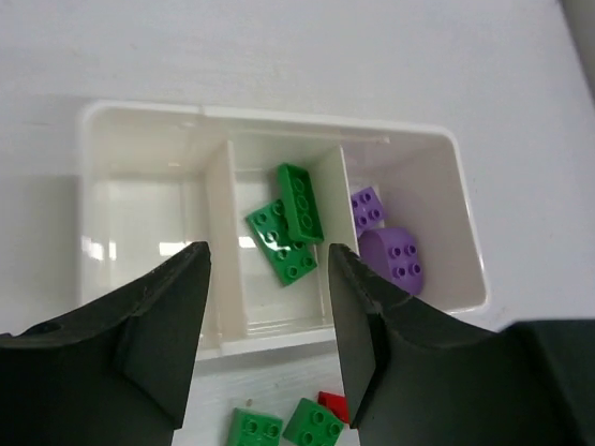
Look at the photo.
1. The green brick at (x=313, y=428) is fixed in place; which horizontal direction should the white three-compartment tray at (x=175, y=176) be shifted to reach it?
right
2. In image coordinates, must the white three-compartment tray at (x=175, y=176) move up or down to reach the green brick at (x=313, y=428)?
down
